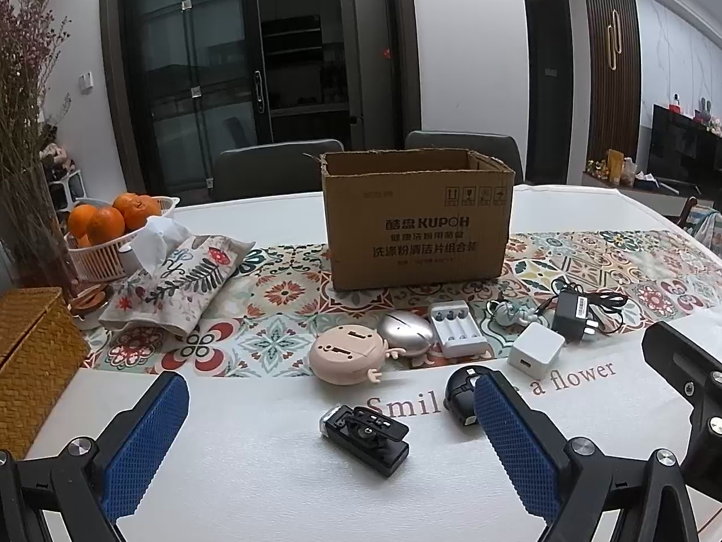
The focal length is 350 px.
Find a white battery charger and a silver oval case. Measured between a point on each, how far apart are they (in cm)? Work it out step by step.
White battery charger: pixel (457, 328), depth ≈ 35.0 cm
Silver oval case: pixel (405, 334), depth ≈ 32.2 cm
Difference across the image ≈ 6.4 cm
Depth difference = 35.0 - 32.2 = 2.8 cm
Distance = sqrt(difference across the image^2 + depth difference^2) = sqrt(6.4^2 + 2.8^2) = 7.0 cm
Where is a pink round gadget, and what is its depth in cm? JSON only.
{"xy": [347, 353], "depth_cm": 29.7}
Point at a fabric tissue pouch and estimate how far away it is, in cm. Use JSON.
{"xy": [177, 281], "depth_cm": 38.5}
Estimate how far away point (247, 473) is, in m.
0.235
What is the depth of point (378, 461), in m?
0.220
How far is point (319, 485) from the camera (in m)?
0.224
